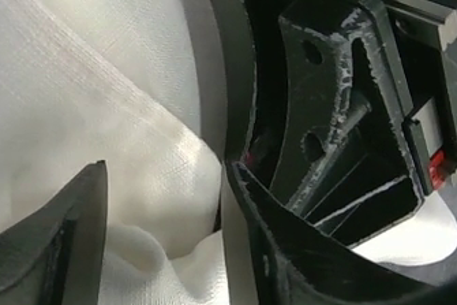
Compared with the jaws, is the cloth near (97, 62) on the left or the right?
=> left
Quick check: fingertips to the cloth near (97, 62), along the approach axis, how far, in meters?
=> approx. 0.031 m
